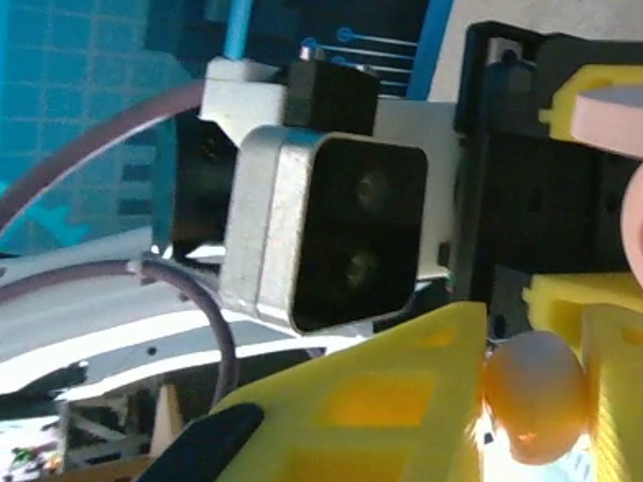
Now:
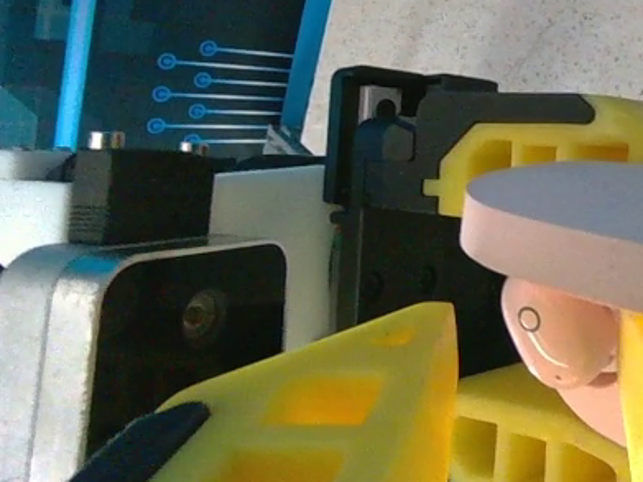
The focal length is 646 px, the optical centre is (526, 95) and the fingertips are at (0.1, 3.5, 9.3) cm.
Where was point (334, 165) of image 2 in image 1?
[465, 97]
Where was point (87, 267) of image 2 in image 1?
[301, 137]
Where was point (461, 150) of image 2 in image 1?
[571, 86]
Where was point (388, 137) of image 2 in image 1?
[511, 75]
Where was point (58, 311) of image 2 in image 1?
[283, 164]
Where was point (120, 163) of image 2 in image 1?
[321, 71]
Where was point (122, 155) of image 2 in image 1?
[322, 65]
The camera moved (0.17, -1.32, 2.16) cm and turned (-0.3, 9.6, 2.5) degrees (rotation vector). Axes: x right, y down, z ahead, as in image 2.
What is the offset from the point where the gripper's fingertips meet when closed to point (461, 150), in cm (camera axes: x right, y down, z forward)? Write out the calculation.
Same point in image 1: (571, 86)
Lens distortion: small
With the camera's turn undone = (571, 86) rotated by (0.3, -9.6, -2.5) degrees = (462, 83)
Parallax in y = 83 - 150 = -67 px
Pixels from centre = 83 - 95 = -12 px
Depth = (focal length · move down - pixels from centre · move ahead) / parallax = (646 · (-1.32) - (-12) · 2.16) / (-67) = (-852.72 - (-25.92)) / (-67) = -826.8 / (-67) = 12.3 cm
Right of the camera = (x - centre x) · depth / focal length = (461 - 526) · 12.3 / 646 = -1.2 cm
Down from the camera = (y - centre y) · depth / focal length = (150 - 95) · 12.3 / 646 = 1.0 cm
From the fingertips = (right, down, depth) - fingertips = (-1.2, 1.0, 12.3) - (0.1, 3.5, 9.3) = (-1.3, -2.5, 3.0) cm
Between the fingers? no
